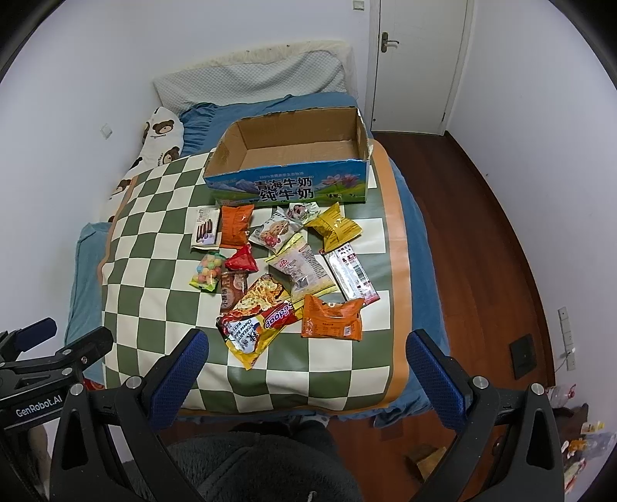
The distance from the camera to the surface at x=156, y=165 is 1.15 m.
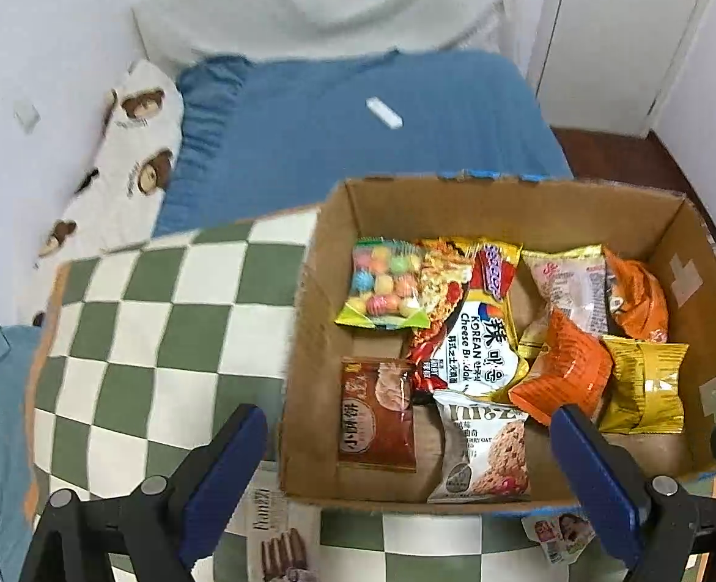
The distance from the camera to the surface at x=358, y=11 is 1.13 m.
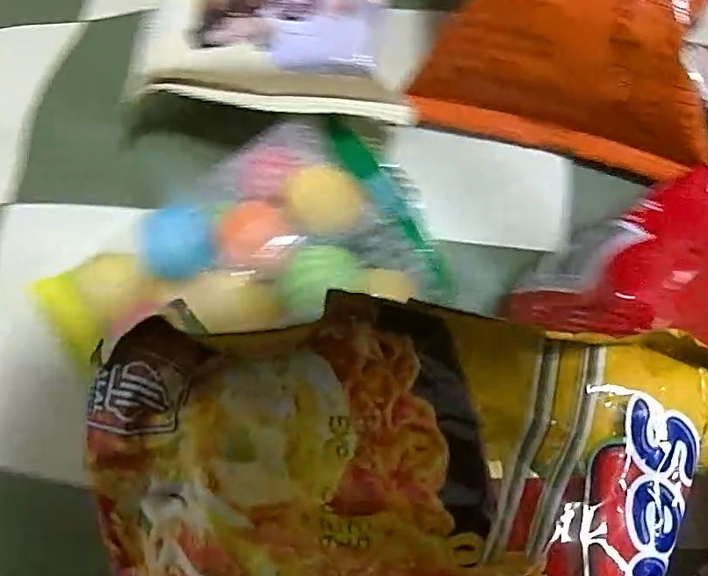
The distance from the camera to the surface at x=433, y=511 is 0.06 m.
